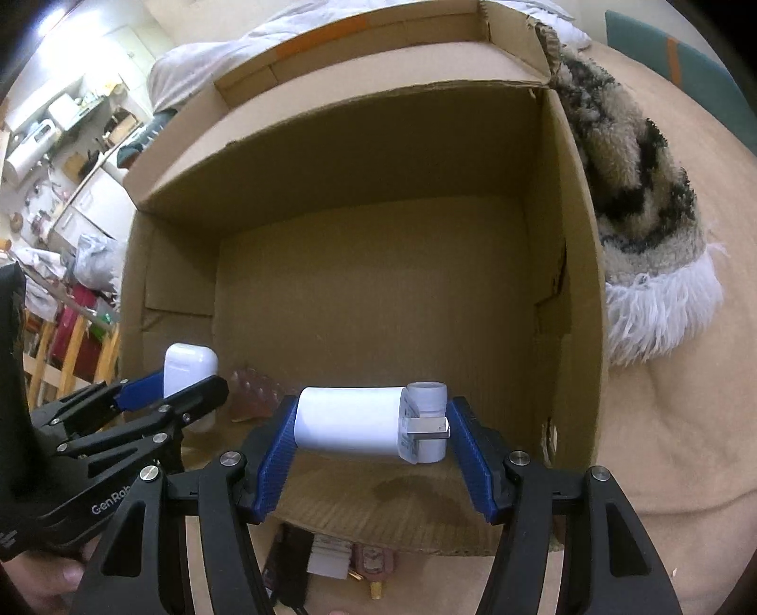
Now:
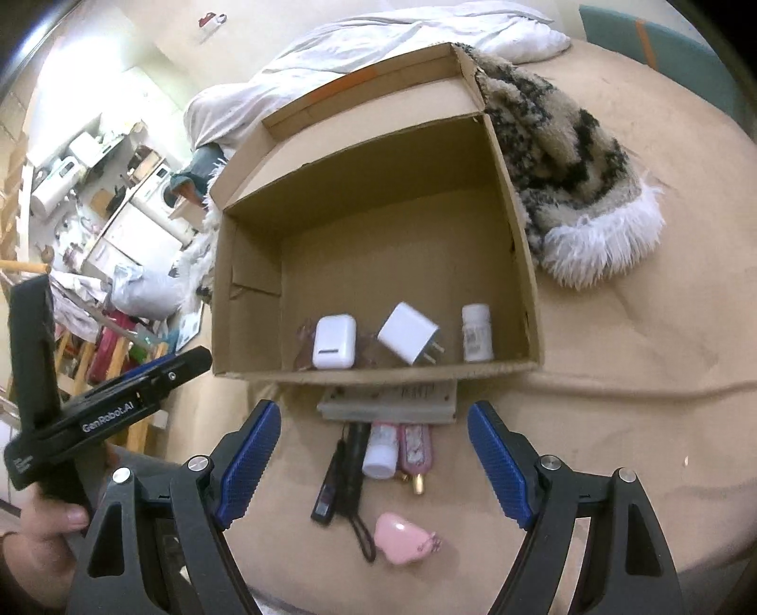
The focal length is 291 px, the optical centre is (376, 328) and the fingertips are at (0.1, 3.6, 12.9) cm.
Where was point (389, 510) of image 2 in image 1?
[341, 609]
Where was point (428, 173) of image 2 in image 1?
[433, 166]
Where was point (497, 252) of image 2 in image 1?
[520, 300]
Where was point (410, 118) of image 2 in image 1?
[415, 77]
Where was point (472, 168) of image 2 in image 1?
[500, 166]
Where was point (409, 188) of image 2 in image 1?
[400, 184]
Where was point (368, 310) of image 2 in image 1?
[327, 354]
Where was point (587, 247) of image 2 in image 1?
[642, 321]
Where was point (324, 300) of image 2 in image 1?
[269, 330]
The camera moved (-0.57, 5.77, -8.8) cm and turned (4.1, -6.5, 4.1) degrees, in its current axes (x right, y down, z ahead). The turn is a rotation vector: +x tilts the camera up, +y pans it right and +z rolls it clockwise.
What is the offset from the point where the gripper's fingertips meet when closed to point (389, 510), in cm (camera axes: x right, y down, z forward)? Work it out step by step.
Same point in image 1: (341, 609)
Lens distortion: too large to triangulate
Depth by eye ≈ 21.0 cm
Right of the camera ≈ 1.1 cm
Down from the camera ≈ 15.3 cm
From the fingertips = (right, down, depth) - fingertips = (1.1, 15.3, 21.0) - (0.1, 3.6, 12.9) = (1.0, 11.7, 8.1) cm
Between the fingers? no
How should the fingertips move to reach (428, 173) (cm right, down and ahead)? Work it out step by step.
Same point in image 1: (433, 166)
Lens distortion: too large to triangulate
Depth by eye ≈ 23.9 cm
Right of the camera ≈ 4.8 cm
Down from the camera ≈ -14.2 cm
From the fingertips = (right, down, depth) - fingertips = (4.8, -14.2, 23.9) - (0.1, 3.6, 12.9) = (4.7, -17.8, 11.0) cm
Between the fingers? no
